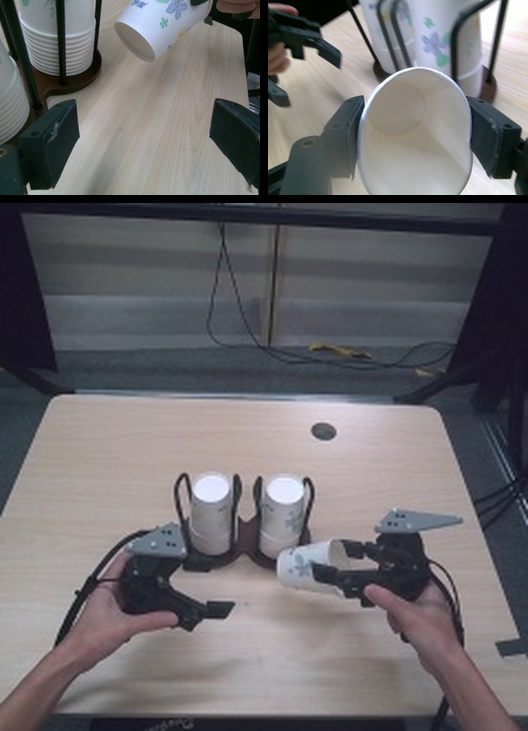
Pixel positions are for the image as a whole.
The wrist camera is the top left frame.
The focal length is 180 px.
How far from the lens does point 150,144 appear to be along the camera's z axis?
7.21 inches

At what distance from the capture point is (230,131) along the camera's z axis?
8.1 centimetres

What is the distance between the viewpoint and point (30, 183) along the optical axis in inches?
2.64

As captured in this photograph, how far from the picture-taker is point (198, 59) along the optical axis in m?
0.310

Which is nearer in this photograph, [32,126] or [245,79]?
[32,126]

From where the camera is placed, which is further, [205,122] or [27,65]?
[205,122]

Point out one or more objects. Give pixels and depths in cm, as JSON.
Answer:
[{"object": "cup", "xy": [158, 28], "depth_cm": 15.4}]

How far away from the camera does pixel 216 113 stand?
9.0 cm

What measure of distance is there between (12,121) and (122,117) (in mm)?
103

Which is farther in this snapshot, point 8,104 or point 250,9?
point 250,9

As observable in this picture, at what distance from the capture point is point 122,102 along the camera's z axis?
0.683ft

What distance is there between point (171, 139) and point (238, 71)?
212mm

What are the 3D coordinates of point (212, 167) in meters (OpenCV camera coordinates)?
(0.086, 0.072, 0.183)

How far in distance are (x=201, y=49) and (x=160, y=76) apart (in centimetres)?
13.8

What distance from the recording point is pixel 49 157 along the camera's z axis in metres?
0.066

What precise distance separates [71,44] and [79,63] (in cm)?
2.8

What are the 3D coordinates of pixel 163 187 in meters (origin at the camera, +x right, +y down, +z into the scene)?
(0.030, 0.081, 0.159)

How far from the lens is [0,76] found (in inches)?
4.30
